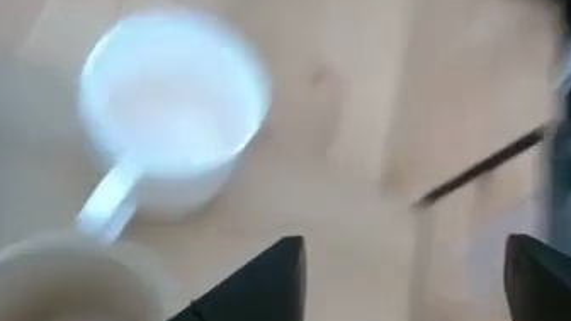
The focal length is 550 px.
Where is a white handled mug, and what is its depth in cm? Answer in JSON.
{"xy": [174, 89], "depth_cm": 26.9}
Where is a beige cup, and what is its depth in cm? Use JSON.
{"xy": [68, 296], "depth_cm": 24.7}
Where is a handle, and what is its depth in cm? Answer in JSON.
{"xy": [109, 208], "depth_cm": 24.7}
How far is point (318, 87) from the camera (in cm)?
46.9
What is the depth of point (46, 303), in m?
0.24
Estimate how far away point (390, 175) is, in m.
0.46
